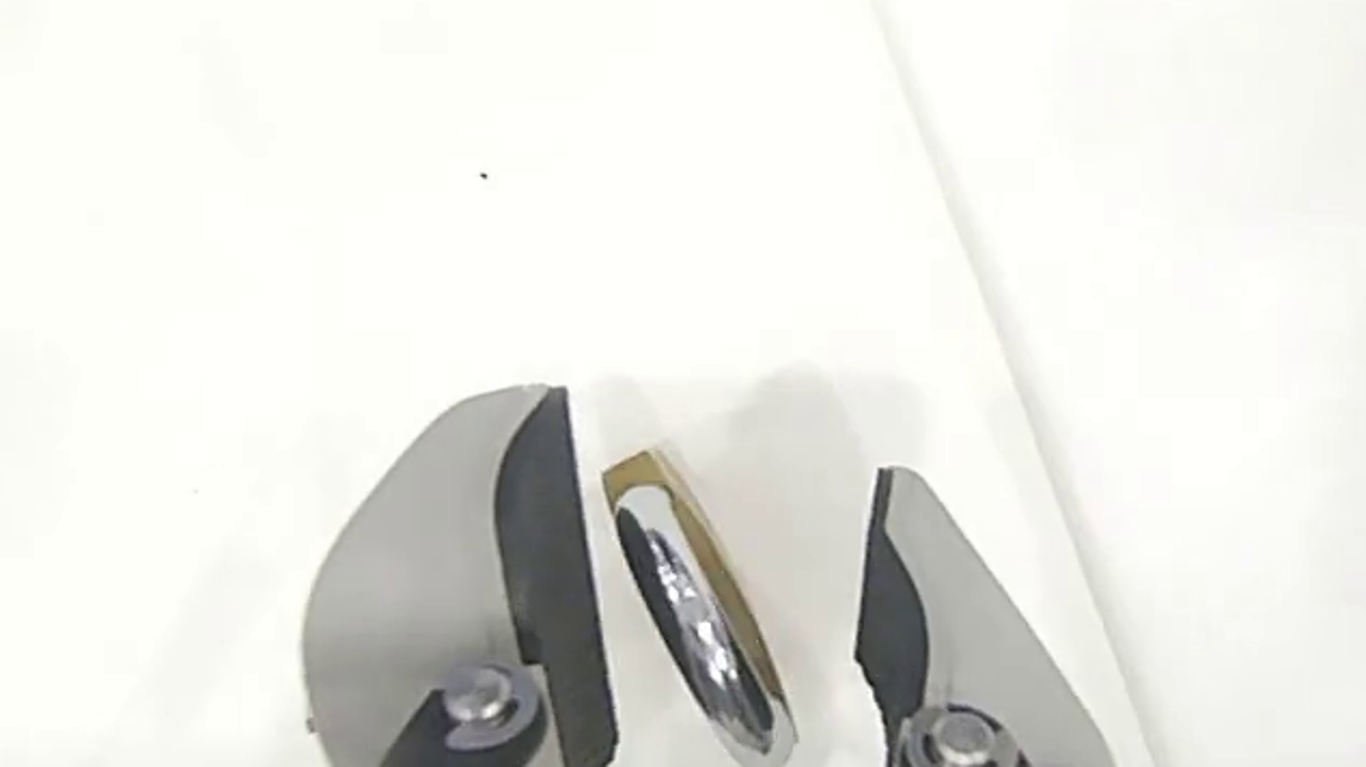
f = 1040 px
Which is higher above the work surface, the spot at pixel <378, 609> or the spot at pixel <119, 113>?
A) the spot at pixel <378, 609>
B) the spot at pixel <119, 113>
A)
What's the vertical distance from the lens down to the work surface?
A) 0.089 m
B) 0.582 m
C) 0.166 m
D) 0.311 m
C)
